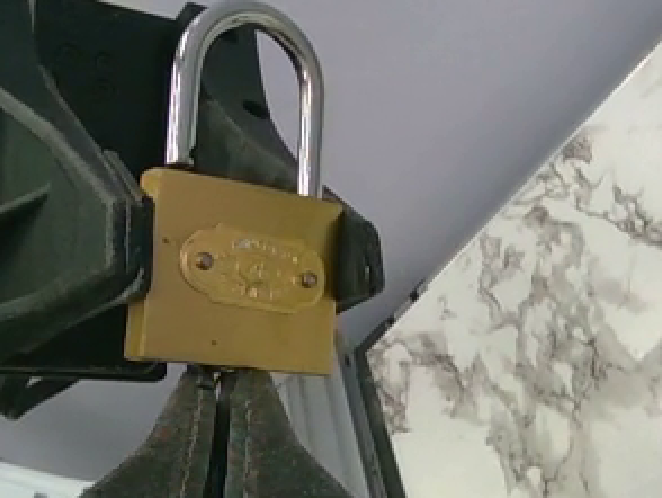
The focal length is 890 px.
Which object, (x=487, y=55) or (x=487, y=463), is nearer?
(x=487, y=463)

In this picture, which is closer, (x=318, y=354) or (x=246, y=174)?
(x=318, y=354)

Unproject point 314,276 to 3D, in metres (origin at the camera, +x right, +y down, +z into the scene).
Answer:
(-0.003, 0.005, 0.151)

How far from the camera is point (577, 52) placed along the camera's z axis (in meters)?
0.686

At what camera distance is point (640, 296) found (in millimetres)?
509

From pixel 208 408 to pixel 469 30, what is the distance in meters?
0.592

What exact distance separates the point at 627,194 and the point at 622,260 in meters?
0.052

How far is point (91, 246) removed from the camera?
139 millimetres

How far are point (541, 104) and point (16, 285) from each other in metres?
0.587

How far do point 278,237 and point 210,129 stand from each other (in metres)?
0.071

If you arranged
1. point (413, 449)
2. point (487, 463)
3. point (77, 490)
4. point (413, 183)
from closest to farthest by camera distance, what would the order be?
point (77, 490) → point (487, 463) → point (413, 449) → point (413, 183)

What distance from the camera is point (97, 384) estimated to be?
0.781m

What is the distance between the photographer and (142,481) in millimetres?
91

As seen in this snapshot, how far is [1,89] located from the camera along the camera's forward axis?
0.173 meters

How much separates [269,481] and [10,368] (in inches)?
4.84

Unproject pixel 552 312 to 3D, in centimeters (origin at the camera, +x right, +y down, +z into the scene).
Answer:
(13.8, 4.0, 56.4)

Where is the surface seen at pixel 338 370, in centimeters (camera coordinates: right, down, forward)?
(0.6, 10.2, 74.1)

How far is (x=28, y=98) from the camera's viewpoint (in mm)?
172

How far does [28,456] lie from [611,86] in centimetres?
60.6

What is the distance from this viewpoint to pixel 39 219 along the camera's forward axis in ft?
0.542

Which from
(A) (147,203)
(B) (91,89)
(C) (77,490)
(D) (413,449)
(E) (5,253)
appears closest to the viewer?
(A) (147,203)

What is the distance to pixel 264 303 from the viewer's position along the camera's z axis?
14.5 cm
